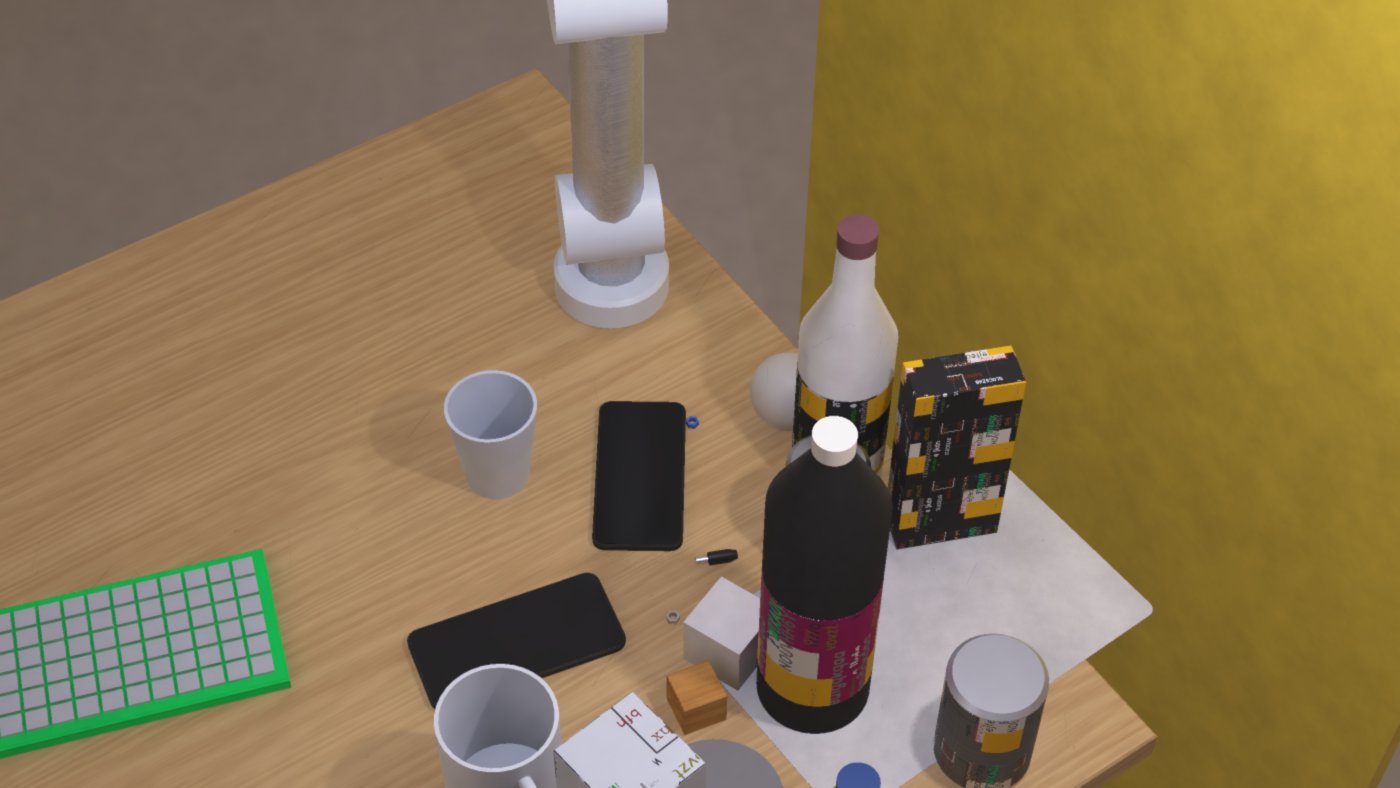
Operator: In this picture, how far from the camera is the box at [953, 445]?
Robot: Roughly 163 centimetres.
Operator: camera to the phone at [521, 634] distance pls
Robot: 166 centimetres from the camera.
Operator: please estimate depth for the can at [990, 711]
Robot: The camera is 150 centimetres from the can at [990, 711].
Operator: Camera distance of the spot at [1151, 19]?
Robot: Maybe 183 centimetres.
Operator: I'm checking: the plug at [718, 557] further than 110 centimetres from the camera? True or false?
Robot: true
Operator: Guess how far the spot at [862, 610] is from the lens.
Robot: Looks like 150 centimetres.
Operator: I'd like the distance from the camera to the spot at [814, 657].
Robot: Estimated at 154 centimetres.
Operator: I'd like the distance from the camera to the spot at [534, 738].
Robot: Depth: 159 centimetres.
